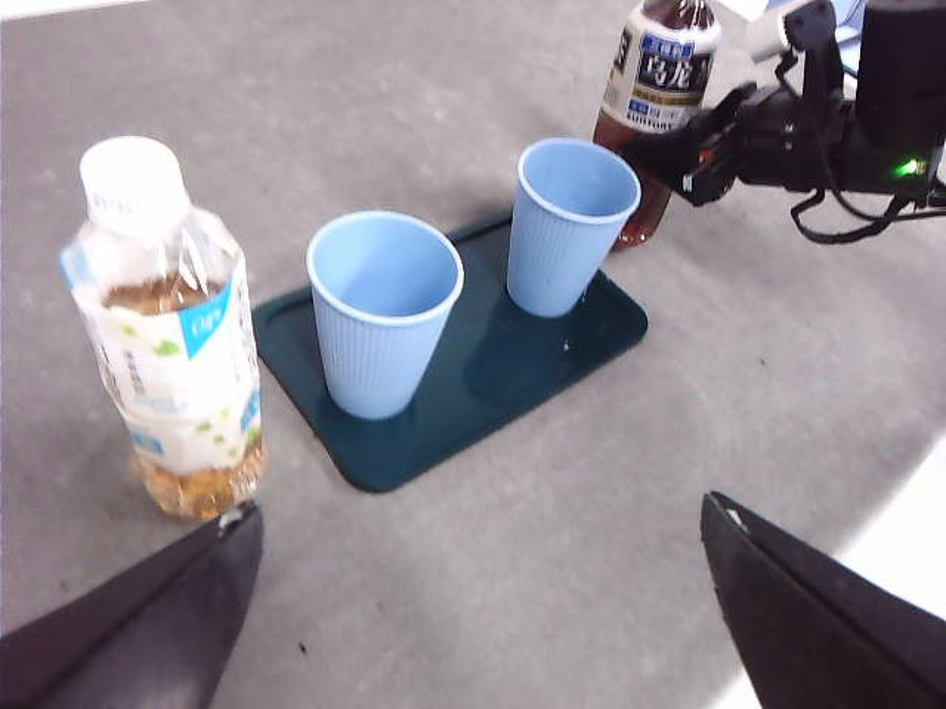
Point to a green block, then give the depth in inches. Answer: No green block visible.
